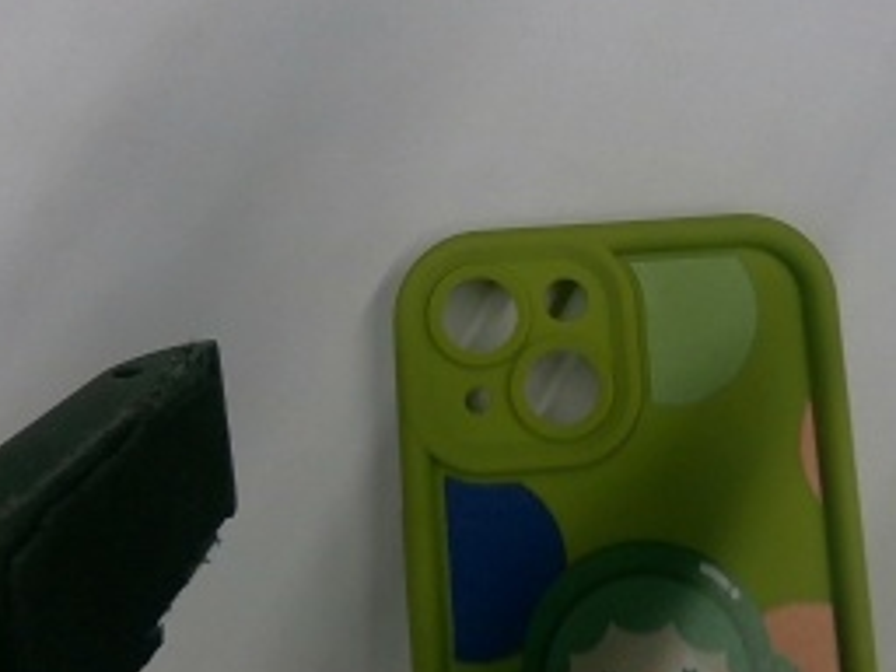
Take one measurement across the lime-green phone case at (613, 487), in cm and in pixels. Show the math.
Actual size ≈ 7.5 cm
Edges: (403, 499), (850, 474)
Size in pixels = sqrt((850 - 403)^2 + (499 - 474)^2) = 448 px
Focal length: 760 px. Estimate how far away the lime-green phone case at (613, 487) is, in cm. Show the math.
Distance = focal length * actual size / size in pixels = 760 * 7.5 / 448 = 12.7 cm
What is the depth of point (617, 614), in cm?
12.5
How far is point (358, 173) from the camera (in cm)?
14.3
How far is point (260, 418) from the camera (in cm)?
13.8
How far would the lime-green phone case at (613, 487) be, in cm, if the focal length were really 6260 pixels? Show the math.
Distance = focal length * actual size / size in pixels = 6260 * 7.5 / 448 = 104.8 cm
